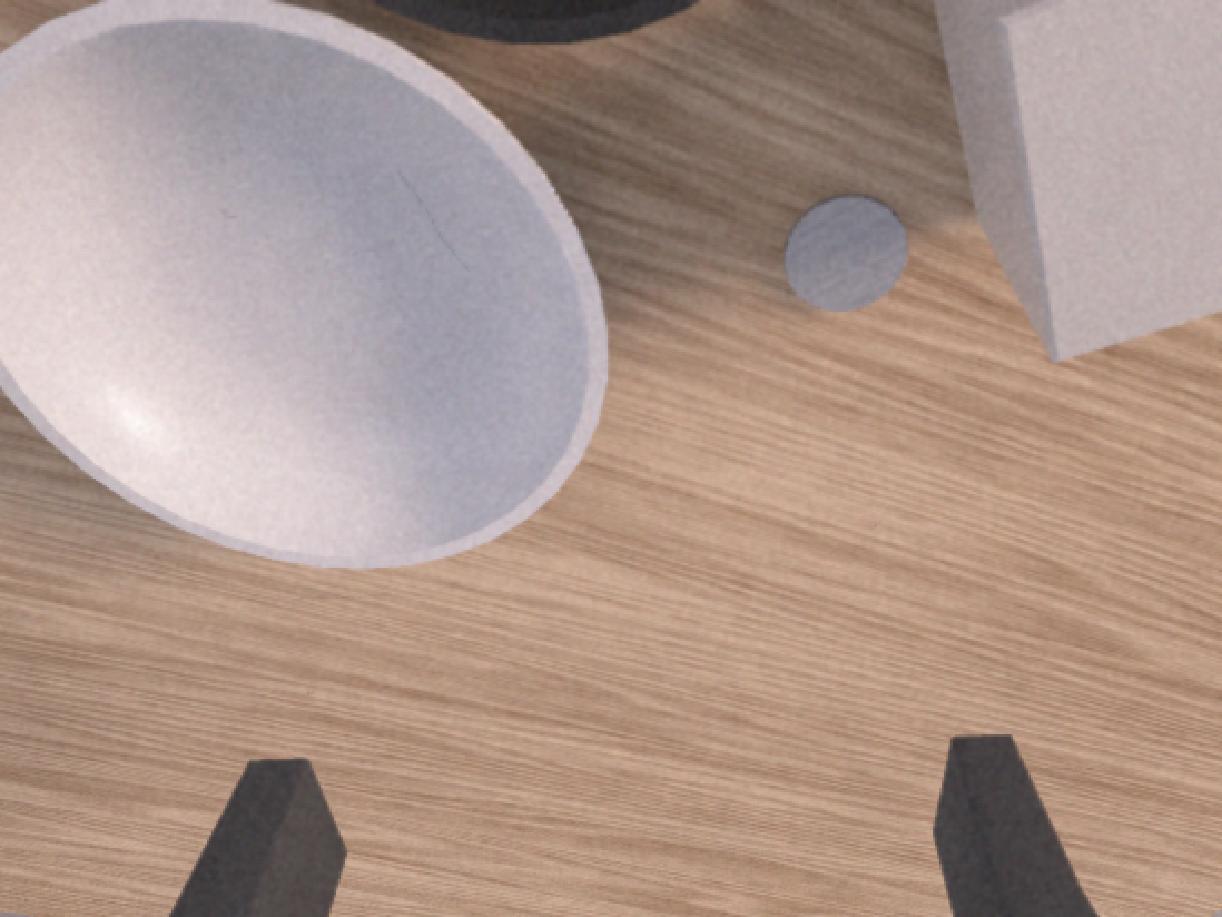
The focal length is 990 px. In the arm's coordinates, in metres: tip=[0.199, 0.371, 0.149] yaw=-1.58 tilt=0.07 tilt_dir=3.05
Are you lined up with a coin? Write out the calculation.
Coin: pixel (844, 252)
Going straight down, the gripper lands at: (645, 448)
Gap right in the image ~ 0.038 m
Gap up in the image ~ 0.042 m
Image right, in the arm's axes = (cos(yaw), sin(yaw)) = (cos(-1.58), sin(-1.58)) = (-0.009, -1.000)
Image up, in the arm's axes = (-sin(yaw), cos(yaw)) = (1.000, -0.009)
Move = gap right * image right + gap up * image up = 0.038 * (-0.009, -1.000) + 0.042 * (1.000, -0.009) = (0.042, -0.038) m
Target = tip + move = (0.199, 0.371) + (0.042, -0.038) = (0.241, 0.333) m
Length of the move = sqrt(0.042**2 + (-0.038)**2) = 0.057 m
Lined up (within 0.02 m)? 0.057 >= 0.02, so no
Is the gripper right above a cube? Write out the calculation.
Cube: pixel (1194, 150)
Going straight down, the gripper lands at: (645, 448)
Gap right in the image ~ 0.070 m
Gap up in the image ~ 0.077 m
Image right, in the arm's axes = (cos(yaw), sin(yaw)) = (cos(-1.58), sin(-1.58)) = (-0.009, -1.000)
Image up, in the arm's axes = (-sin(yaw), cos(yaw)) = (1.000, -0.009)
Move = gap right * image right + gap up * image up = 0.070 * (-0.009, -1.000) + 0.077 * (1.000, -0.009) = (0.076, -0.071) m
Target = tip + move = (0.199, 0.371) + (0.076, -0.071) = (0.275, 0.300) m
Length of the move = sqrt(0.076**2 + (-0.071)**2) = 0.104 m
Lined up (within 0.02 m)? 0.104 >= 0.02, so no
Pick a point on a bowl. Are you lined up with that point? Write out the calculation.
Bowl: pixel (272, 279)
Going straight down, the gripper lands at: (645, 448)
Gap right in the image ~ -0.061 m
Gap up in the image ~ 0.042 m
Image right, in the arm's axes = (cos(yaw), sin(yaw)) = (cos(-1.58), sin(-1.58)) = (-0.009, -1.000)
Image up, in the arm's axes = (-sin(yaw), cos(yaw)) = (1.000, -0.009)
Move = gap right * image right + gap up * image up = -0.061 * (-0.009, -1.000) + 0.042 * (1.000, -0.009) = (0.043, 0.061) m
Target = tip + move = (0.199, 0.371) + (0.043, 0.061) = (0.242, 0.432) m
Length of the move = sqrt(0.043**2 + 0.061**2) = 0.075 m
Lined up (within 0.02 m)? 0.075 >= 0.02, so no
